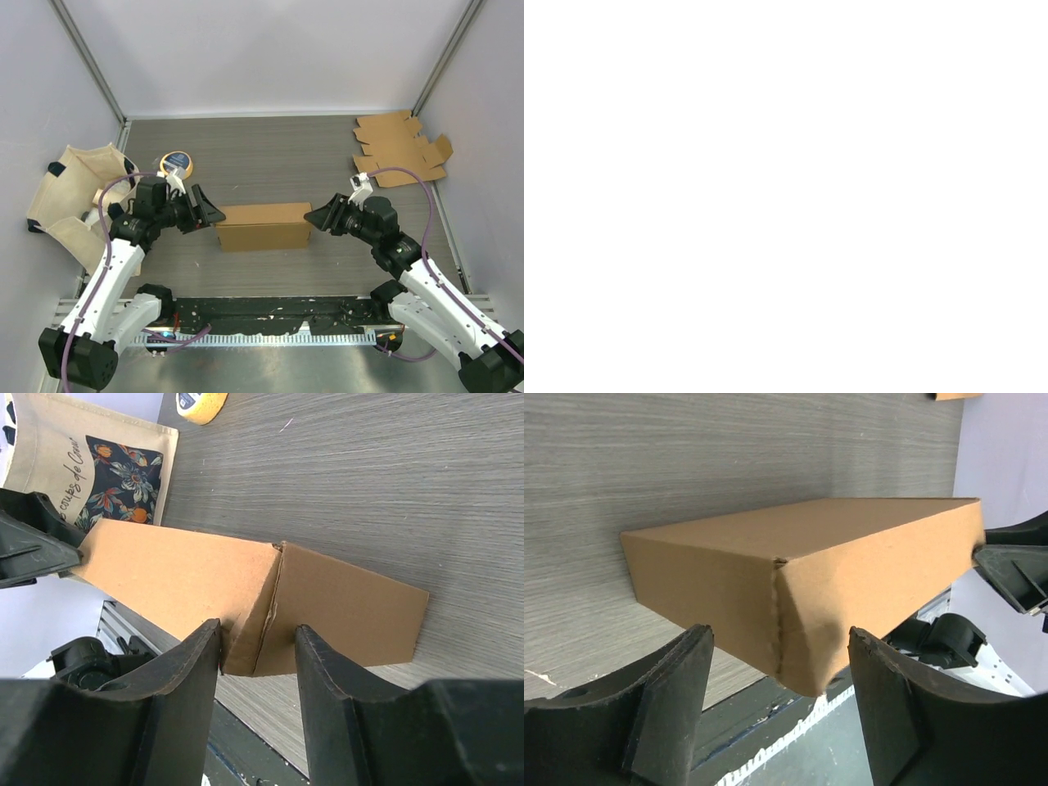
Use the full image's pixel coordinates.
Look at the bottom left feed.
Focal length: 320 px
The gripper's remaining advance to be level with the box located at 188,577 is 3 centimeters.
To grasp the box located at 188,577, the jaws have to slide left.
